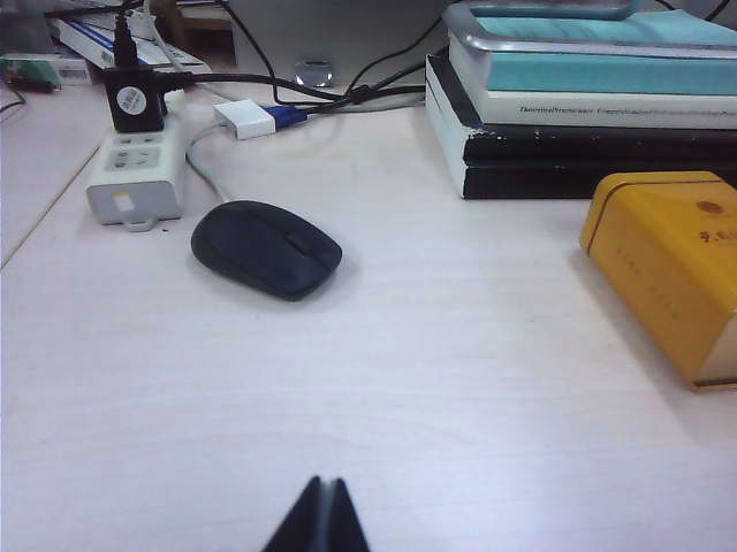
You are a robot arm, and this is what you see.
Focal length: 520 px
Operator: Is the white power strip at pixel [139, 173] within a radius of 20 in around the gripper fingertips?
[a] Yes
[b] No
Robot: [a] Yes
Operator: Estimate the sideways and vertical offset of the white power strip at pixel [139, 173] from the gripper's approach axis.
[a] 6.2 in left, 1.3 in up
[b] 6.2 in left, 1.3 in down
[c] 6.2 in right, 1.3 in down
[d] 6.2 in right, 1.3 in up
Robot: [b] 6.2 in left, 1.3 in down
